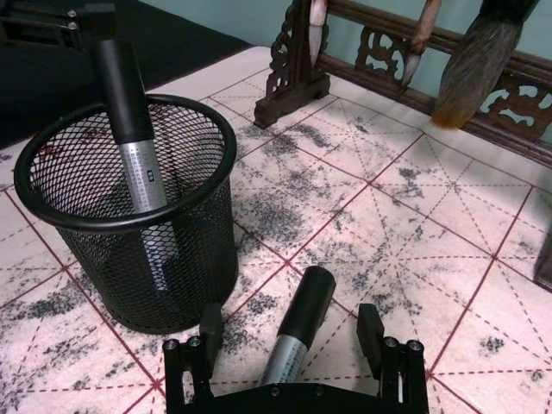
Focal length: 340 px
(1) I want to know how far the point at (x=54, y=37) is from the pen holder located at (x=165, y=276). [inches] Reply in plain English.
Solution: Taking depth into account, the point at (x=54, y=37) and the pen holder located at (x=165, y=276) are 6.8 in apart.
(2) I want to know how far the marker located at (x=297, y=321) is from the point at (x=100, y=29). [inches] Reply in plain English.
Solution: Taking depth into account, the marker located at (x=297, y=321) and the point at (x=100, y=29) are 8.8 in apart.
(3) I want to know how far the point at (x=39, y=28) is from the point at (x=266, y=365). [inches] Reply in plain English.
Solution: Taking depth into account, the point at (x=39, y=28) and the point at (x=266, y=365) are 9.3 in apart.
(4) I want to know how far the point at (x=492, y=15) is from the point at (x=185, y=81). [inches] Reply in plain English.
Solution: Taking depth into account, the point at (x=492, y=15) and the point at (x=185, y=81) are 11.7 in apart.
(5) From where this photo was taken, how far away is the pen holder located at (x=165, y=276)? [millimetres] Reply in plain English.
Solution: Looking through the camera, the pen holder located at (x=165, y=276) is about 150 mm away.
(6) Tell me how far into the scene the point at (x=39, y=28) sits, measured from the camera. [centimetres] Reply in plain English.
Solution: The point at (x=39, y=28) appears at a camera distance of 20.4 cm.
